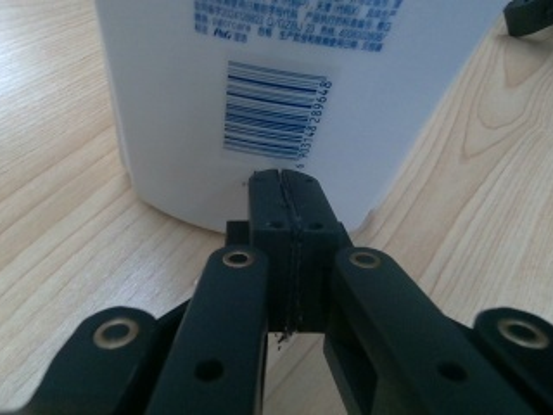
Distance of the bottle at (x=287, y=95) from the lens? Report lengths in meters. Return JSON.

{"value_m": 0.100}

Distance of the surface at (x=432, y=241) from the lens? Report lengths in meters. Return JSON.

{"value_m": 0.156}

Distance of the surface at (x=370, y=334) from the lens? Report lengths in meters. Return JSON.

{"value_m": 0.062}

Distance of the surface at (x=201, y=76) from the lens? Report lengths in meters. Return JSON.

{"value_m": 0.098}

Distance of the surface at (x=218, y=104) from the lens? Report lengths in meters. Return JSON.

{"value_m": 0.104}

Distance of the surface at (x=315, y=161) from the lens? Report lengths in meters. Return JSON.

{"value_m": 0.103}

